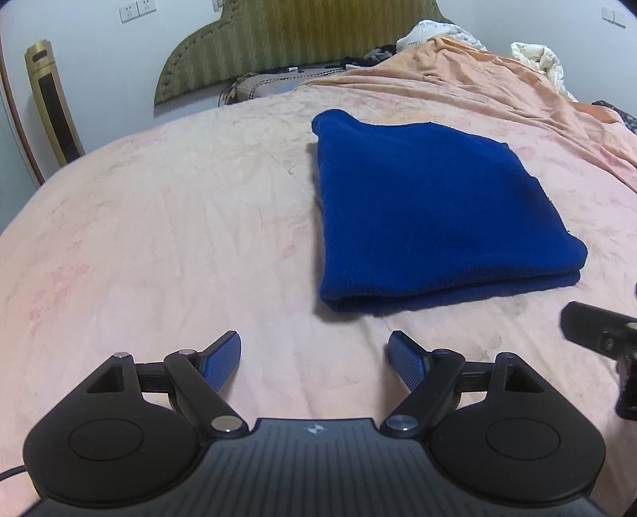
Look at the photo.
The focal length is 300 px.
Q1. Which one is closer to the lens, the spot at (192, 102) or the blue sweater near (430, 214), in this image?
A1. blue sweater near (430, 214)

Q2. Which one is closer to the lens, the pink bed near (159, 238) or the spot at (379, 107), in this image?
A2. pink bed near (159, 238)

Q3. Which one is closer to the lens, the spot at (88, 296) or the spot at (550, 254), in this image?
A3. spot at (550, 254)

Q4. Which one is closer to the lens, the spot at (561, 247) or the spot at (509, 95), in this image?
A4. spot at (561, 247)

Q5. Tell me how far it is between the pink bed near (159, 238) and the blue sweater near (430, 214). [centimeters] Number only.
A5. 23.8

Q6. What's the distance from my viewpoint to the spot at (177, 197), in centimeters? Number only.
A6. 30.9

